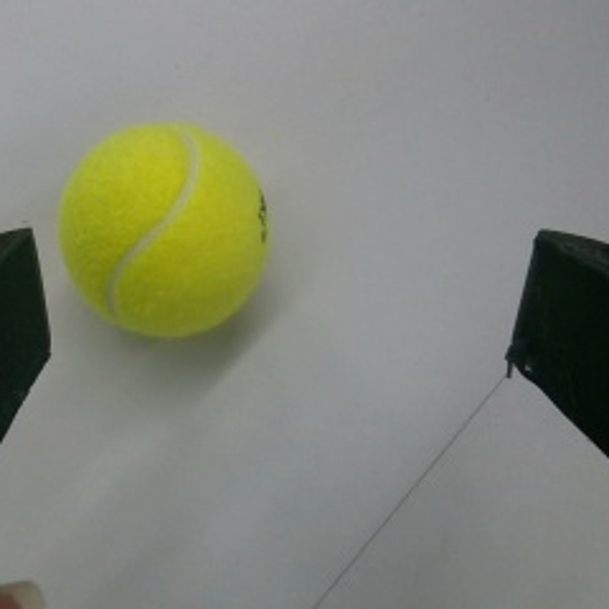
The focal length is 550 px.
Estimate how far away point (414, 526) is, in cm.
17.8
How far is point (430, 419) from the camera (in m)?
0.192
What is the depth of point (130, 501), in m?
0.172
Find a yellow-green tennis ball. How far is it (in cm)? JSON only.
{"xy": [161, 206], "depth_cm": 14.5}
